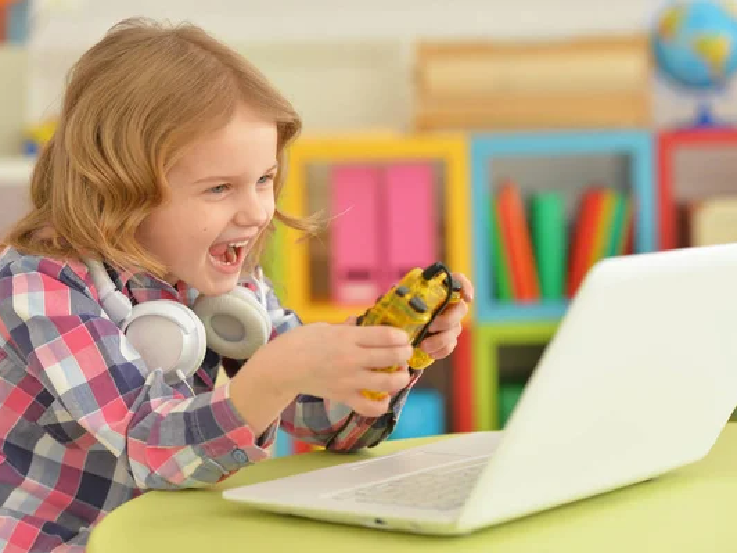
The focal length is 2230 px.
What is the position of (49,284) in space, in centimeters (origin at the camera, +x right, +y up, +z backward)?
(-26, -1, -183)

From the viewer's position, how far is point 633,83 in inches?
202

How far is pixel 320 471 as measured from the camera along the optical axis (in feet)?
5.74

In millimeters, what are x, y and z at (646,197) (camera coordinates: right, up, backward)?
(644, 183, -5162)

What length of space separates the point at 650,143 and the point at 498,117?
357 mm

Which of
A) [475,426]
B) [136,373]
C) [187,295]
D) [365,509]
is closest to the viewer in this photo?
[365,509]

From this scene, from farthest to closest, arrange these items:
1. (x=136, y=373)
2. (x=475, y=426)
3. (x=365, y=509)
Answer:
(x=475, y=426) → (x=136, y=373) → (x=365, y=509)

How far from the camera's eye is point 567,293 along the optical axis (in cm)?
520

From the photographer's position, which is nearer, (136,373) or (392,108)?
(136,373)

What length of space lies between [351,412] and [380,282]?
10.3 ft

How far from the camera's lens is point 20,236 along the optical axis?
2.00 metres

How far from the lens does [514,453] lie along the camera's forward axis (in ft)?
4.39

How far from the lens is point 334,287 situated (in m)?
5.20

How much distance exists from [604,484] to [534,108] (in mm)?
3639

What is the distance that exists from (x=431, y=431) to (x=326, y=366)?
3623 mm

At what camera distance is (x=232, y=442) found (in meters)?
1.66

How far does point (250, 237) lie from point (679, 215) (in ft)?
11.4

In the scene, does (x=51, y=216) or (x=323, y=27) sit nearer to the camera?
(x=51, y=216)

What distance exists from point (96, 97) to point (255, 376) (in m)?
0.49

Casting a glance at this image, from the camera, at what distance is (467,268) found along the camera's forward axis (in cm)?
509

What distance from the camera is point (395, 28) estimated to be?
578 cm

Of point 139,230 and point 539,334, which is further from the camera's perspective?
point 539,334

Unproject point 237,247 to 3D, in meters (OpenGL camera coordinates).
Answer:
(-0.12, 0.03, -2.07)
